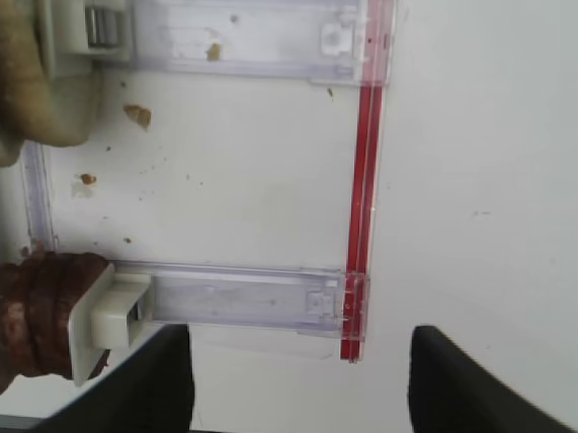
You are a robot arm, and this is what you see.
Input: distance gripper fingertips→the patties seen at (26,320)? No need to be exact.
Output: About 15 centimetres
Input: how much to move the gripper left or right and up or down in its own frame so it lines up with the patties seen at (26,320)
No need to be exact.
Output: Left by 12 centimetres, then down by 4 centimetres
